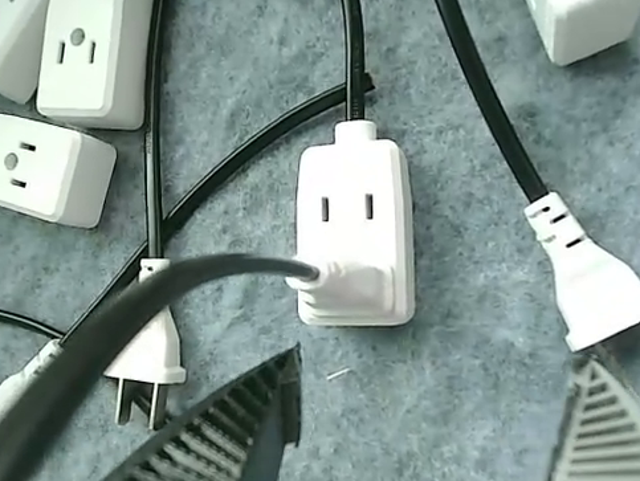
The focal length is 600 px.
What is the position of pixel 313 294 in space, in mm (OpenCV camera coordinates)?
(-2, 14, 150)

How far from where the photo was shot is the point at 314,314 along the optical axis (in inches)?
6.13

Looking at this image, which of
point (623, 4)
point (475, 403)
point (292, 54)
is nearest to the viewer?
point (623, 4)

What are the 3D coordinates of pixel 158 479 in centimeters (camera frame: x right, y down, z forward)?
(-2.4, 3.5, 8.7)

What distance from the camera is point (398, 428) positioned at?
0.167 meters

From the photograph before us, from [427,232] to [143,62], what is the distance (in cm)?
10.8

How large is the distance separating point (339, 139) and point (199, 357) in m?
0.081

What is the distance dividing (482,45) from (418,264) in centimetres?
6.4

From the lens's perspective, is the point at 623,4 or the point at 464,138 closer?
the point at 623,4

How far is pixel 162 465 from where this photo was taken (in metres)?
0.090

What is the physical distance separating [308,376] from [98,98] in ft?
0.348

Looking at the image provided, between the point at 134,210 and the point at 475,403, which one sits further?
the point at 134,210

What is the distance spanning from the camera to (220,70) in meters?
0.196

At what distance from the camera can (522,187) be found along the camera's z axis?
0.157 m

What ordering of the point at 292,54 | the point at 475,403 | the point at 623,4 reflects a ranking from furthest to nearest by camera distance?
the point at 292,54 → the point at 475,403 → the point at 623,4

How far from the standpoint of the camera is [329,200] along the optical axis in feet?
0.527

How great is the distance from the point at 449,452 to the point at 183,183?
0.381 ft

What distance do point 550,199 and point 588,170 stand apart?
0.051 ft

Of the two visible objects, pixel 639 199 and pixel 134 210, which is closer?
pixel 639 199

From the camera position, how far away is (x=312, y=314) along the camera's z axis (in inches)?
6.14

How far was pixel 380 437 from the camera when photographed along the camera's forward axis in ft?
0.551

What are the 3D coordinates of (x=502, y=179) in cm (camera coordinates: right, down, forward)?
(5.0, -1.7, 16.6)

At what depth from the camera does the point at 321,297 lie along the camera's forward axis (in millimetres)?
147
